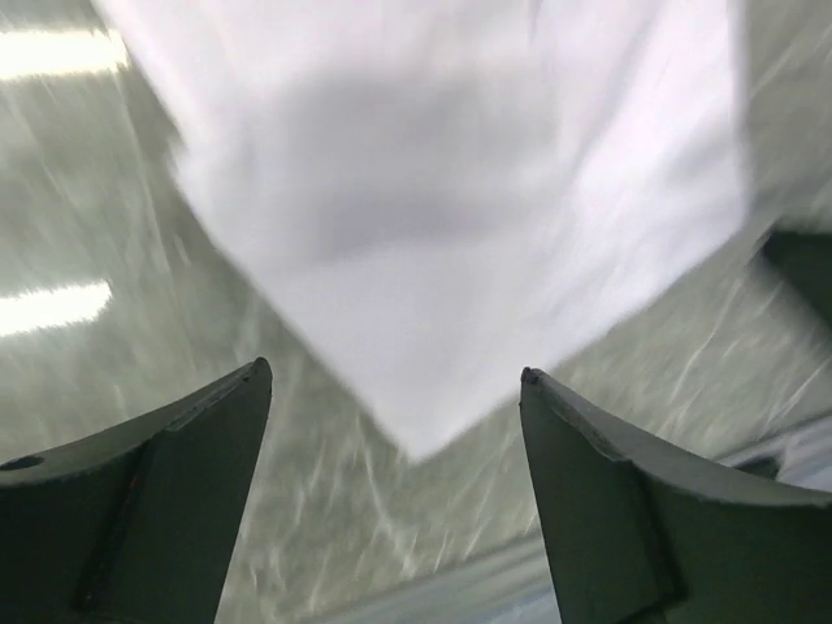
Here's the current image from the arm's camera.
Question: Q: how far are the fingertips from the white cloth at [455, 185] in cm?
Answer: About 13.4 cm.

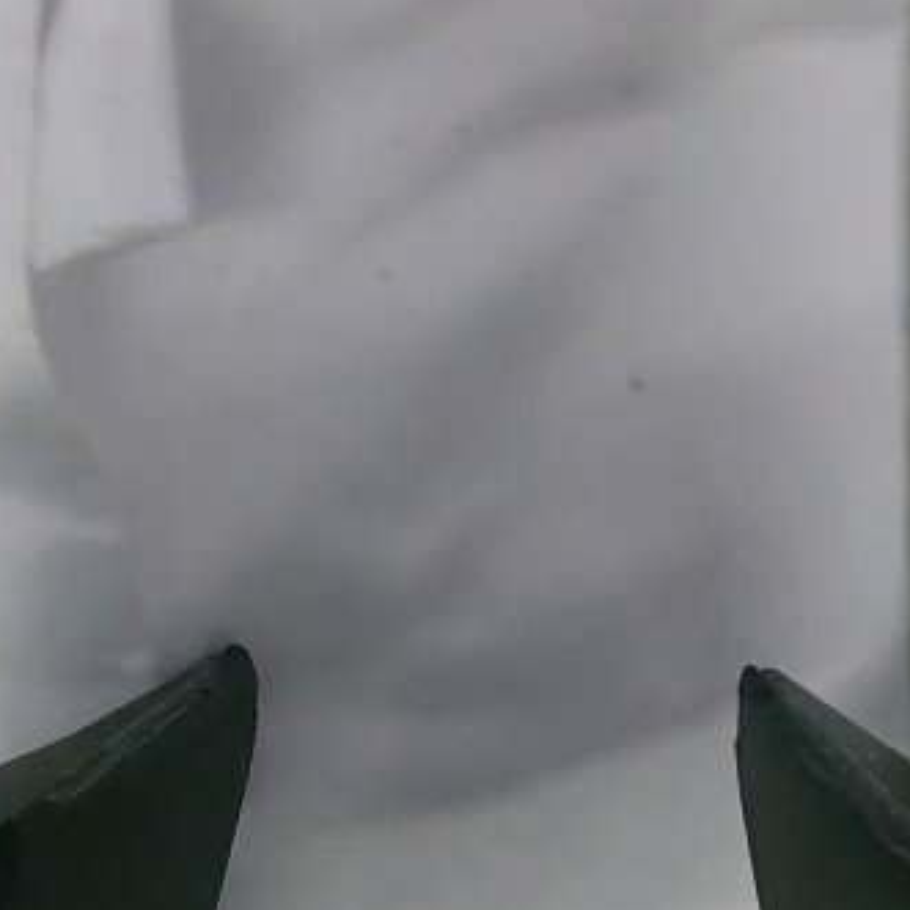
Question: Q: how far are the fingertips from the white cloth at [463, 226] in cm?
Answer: About 6.7 cm.

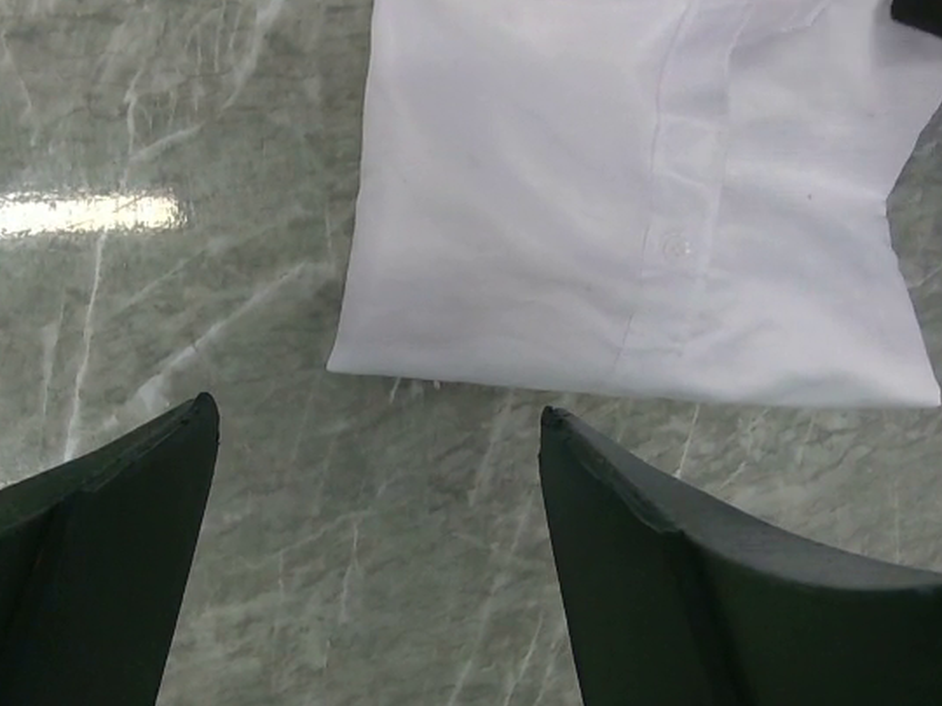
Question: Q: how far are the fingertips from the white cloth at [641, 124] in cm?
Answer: About 19.2 cm.

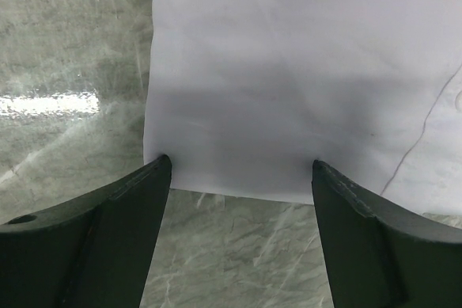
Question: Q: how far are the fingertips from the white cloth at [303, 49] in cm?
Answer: About 6.1 cm.

